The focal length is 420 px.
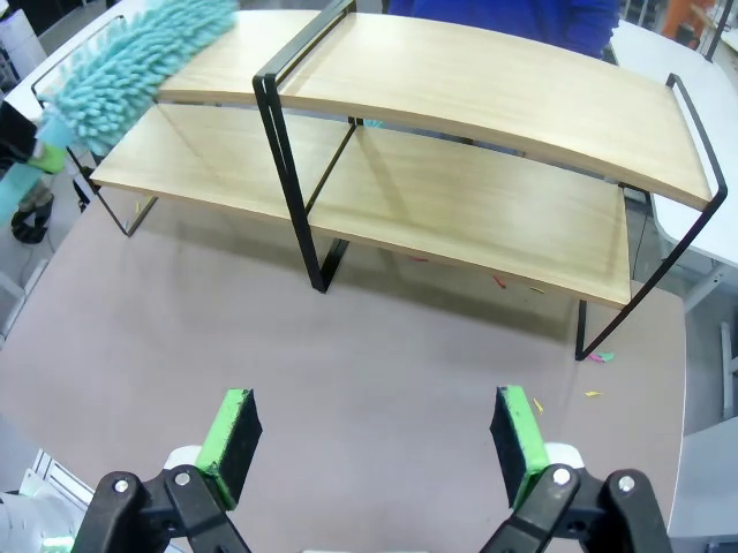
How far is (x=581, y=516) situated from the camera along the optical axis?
0.260 feet

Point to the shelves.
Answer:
(462,92)

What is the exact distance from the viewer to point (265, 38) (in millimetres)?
400

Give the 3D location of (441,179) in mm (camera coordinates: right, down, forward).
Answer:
(91, -135, 516)

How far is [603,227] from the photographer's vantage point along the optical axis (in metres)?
0.470

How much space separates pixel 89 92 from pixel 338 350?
44.7 centimetres

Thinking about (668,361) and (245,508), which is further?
(668,361)

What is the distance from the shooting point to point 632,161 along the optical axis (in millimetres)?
282

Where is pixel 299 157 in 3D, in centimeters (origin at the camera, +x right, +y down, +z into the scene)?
(-9.7, -17.7, 55.3)

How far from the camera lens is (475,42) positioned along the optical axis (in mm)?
373

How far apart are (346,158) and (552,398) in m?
0.434

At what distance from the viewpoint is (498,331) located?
581 mm

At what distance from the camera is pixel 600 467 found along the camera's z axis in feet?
1.537

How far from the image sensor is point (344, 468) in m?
0.496

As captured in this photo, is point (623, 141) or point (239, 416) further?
point (623, 141)

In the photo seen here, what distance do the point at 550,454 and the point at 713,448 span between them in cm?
142.7

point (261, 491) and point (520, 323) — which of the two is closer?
point (261, 491)

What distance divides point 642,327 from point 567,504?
62.7 cm
